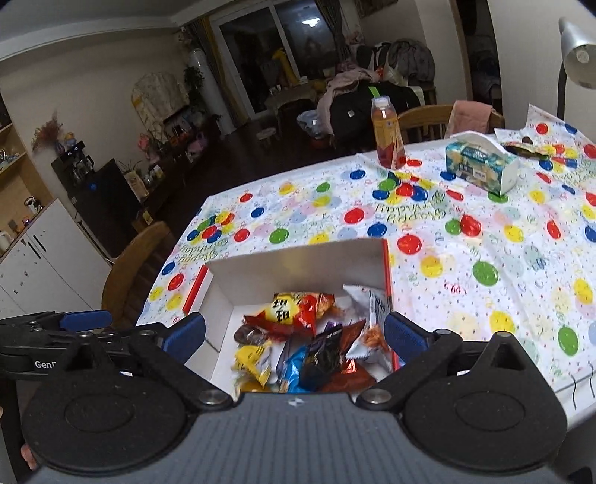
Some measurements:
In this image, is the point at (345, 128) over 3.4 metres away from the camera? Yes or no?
No.
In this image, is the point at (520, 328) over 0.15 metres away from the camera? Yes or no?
Yes.
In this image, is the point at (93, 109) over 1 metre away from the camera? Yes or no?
Yes.
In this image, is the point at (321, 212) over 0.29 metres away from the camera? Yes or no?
Yes.
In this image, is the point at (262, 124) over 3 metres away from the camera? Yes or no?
Yes.
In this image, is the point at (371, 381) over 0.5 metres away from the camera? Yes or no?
No.
